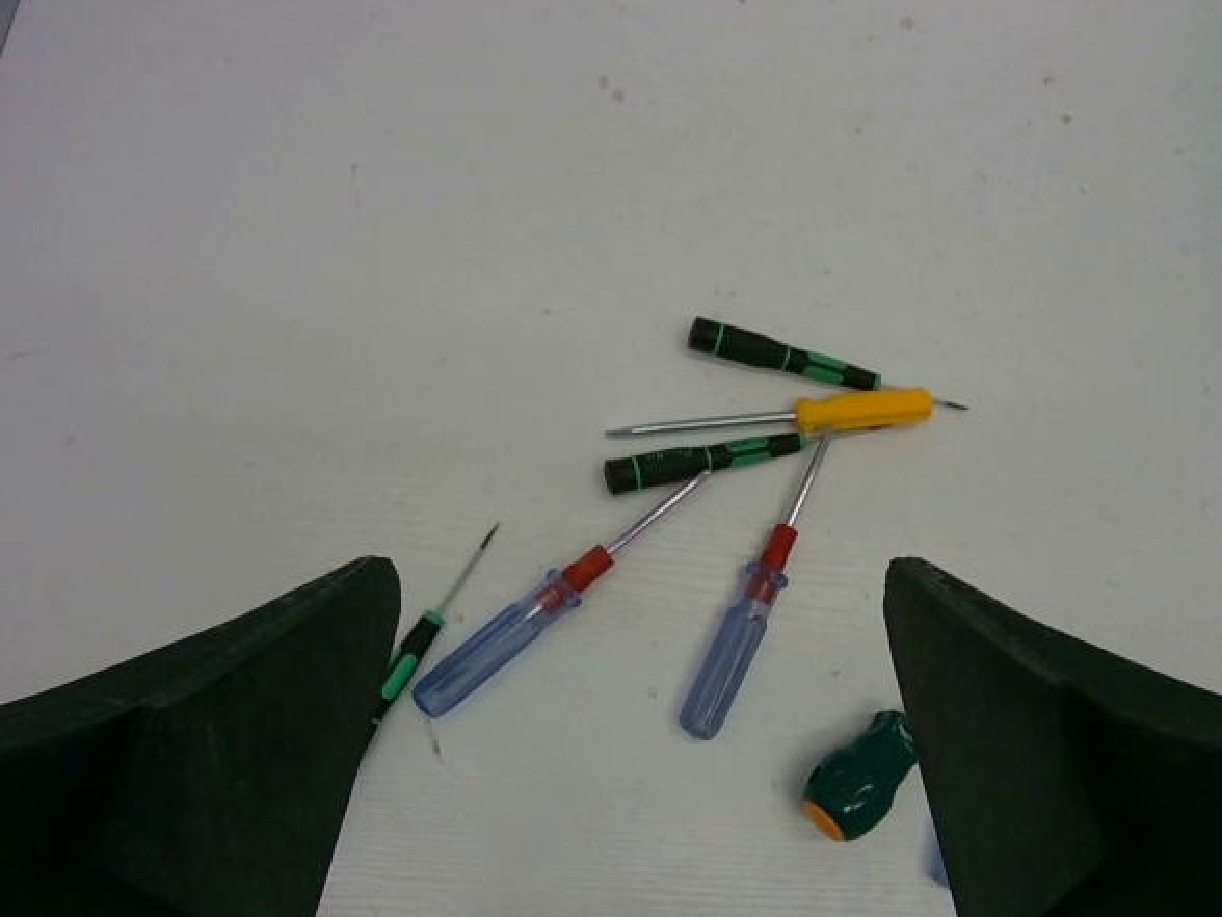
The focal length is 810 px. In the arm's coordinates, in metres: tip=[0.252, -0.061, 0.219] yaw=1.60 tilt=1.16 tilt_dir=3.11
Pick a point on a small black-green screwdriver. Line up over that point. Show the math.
Small black-green screwdriver: pixel (416, 645)
Where the gripper would land: (597, 653)
Error right in the picture ≈ -0.078 m
Error up in the picture ≈ 0.002 m
Picture right, in the arm's axes = (cos(yaw), sin(yaw)) = (cos(1.60), sin(1.60)) = (-0.029, 1.000)
Picture up, in the arm's axes = (-sin(yaw), cos(yaw)) = (-1.000, -0.029)
Move = error right × picture right + error up × picture up = -0.078 × (-0.029, 1.000) + 0.002 × (-1.000, -0.029) = (0.000, -0.078) m
Goal = tip + move = (0.252, -0.061) + (0.000, -0.078) = (0.252, -0.139) m
Length of the move = √(0.000² + (-0.078)²) = 0.078 m
Lined up before moving (within 0.02 m)? 0.078 ≥ 0.02, so no
